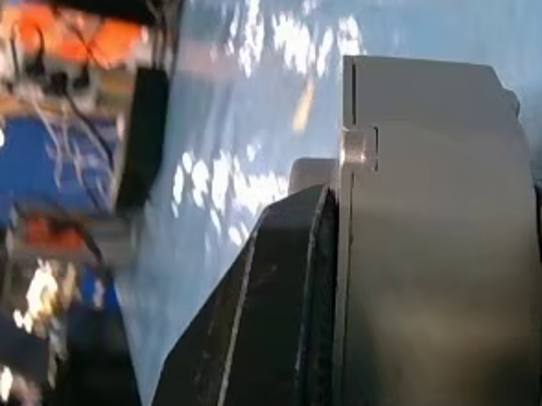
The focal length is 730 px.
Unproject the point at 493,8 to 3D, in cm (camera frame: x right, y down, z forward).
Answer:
(5.8, -5.0, 18.2)

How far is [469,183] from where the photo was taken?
0.09 metres

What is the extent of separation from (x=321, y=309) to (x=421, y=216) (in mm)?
17

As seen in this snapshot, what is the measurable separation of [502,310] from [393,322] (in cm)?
1.2

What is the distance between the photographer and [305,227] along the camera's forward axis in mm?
79

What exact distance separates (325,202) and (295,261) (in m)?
0.01

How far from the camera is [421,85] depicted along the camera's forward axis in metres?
0.10

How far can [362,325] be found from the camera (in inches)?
3.18

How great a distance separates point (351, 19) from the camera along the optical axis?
0.30m

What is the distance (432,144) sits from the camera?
0.09m

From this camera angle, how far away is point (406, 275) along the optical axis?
0.267ft

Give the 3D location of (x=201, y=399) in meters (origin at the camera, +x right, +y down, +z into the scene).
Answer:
(-0.006, 0.017, 0.067)

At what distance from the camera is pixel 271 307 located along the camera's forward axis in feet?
0.23

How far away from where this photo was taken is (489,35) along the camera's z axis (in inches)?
7.17

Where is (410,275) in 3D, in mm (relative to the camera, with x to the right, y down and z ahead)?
(16, 8, 81)
